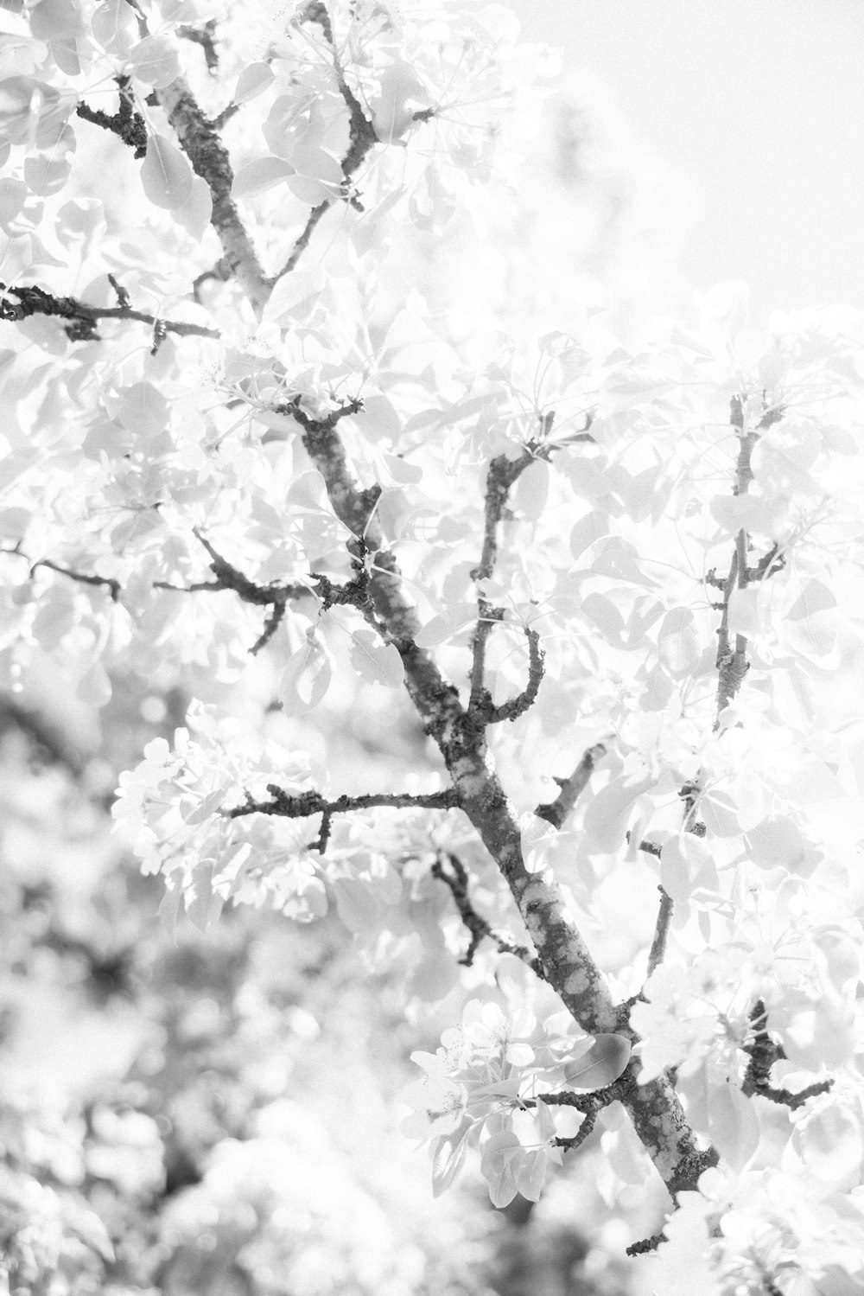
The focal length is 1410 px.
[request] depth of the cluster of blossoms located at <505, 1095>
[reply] It's about 69.7 cm away.
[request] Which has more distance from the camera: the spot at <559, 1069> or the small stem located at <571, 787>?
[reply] Farther: the small stem located at <571, 787>
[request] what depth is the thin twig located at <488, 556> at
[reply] Roughly 79.0 cm from the viewpoint.
